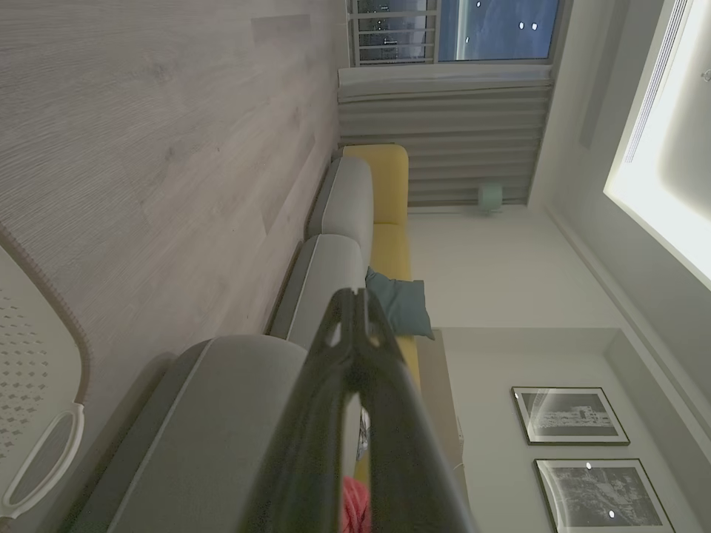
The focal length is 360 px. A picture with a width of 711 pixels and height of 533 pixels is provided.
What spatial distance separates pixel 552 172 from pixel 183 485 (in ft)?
13.67

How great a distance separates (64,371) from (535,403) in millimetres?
2638

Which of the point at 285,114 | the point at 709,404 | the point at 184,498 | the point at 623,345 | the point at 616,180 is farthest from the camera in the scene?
the point at 616,180

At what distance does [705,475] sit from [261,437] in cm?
254.4

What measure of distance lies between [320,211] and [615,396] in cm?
234.2

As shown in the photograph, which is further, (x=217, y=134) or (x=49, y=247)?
(x=217, y=134)

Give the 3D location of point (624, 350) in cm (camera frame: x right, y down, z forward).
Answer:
(188.1, 59.0, 246.6)

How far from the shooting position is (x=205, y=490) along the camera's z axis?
0.52 meters

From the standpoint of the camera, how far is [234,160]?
3.824 ft

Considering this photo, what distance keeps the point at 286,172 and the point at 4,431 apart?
1531 millimetres

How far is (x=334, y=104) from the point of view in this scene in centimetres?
327.0

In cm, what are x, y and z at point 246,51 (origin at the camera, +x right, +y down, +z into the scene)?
(-38.3, -75.2, 123.7)

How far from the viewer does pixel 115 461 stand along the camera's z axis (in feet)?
1.85

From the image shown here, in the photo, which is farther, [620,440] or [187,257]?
[620,440]

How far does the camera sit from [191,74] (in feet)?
2.94

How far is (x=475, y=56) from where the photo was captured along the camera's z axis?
3418mm

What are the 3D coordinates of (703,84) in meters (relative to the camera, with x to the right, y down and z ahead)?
(2.597, -1.360, 2.470)

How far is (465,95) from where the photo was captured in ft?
11.12

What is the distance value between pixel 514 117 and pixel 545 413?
2.70m

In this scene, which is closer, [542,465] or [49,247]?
[49,247]

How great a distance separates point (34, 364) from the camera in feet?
1.32

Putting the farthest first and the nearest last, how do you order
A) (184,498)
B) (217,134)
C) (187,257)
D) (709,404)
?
(709,404) > (217,134) > (187,257) > (184,498)

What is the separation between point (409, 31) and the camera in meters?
3.31
